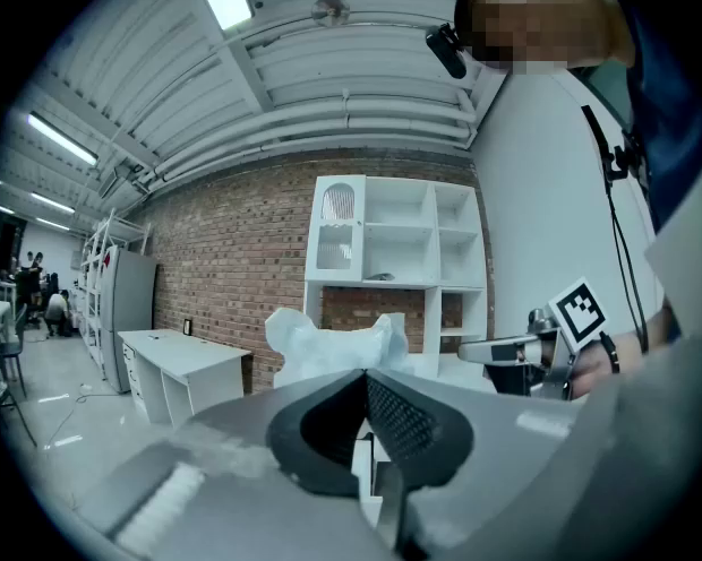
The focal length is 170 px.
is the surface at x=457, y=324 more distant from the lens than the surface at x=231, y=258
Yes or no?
no
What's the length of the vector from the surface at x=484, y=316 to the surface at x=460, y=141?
56.4 in
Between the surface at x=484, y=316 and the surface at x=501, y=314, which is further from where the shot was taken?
the surface at x=501, y=314
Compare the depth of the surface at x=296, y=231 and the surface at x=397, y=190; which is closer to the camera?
the surface at x=397, y=190
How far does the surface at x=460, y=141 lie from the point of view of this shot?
41.8 in
